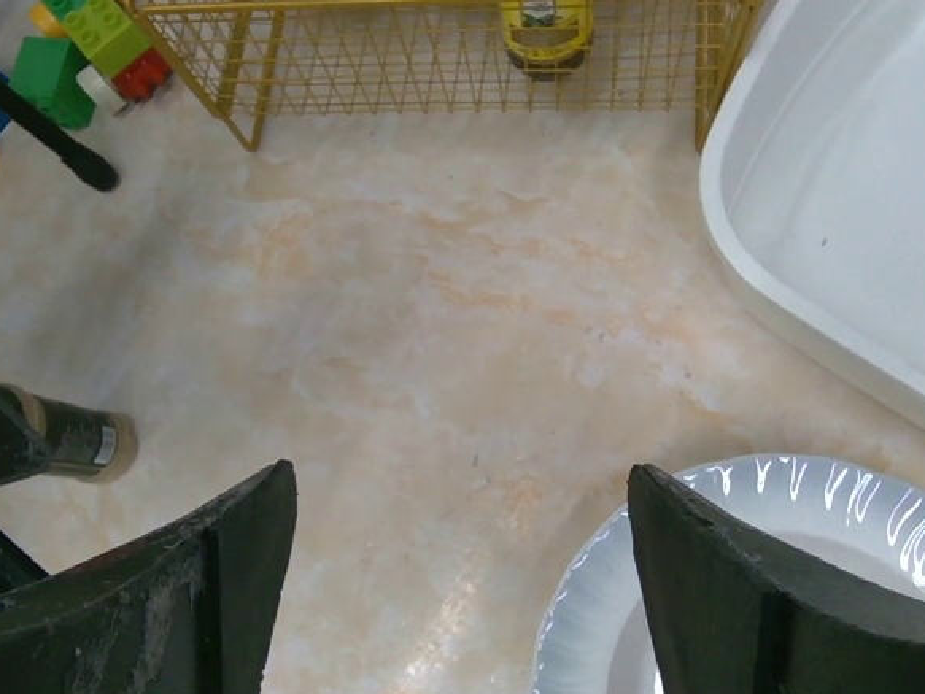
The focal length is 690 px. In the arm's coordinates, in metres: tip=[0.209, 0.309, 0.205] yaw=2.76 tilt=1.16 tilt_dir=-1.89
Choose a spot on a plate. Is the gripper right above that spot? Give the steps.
Plate: pixel (886, 540)
Spot straight below the gripper: (524, 539)
Offset right in the picture ≈ 0.150 m
Offset up in the picture ≈ -0.006 m
Picture right, in the arm's axes = (cos(yaw), sin(yaw)) = (cos(2.76), sin(2.76)) = (-0.928, 0.372)
Picture up, in the arm's axes = (-sin(yaw), cos(yaw)) = (-0.372, -0.928)
Move = offset right × picture right + offset up × picture up = 0.150 × (-0.928, 0.372) + (-0.006) × (-0.372, -0.928) = (-0.137, 0.061) m
Target = tip + move = (0.209, 0.309) + (-0.137, 0.061) = (0.072, 0.370) m
Distance to move = √((-0.137)² + 0.061²) = 0.150 m
Lined up (within 0.02 m)? 0.150 ≥ 0.02, so no
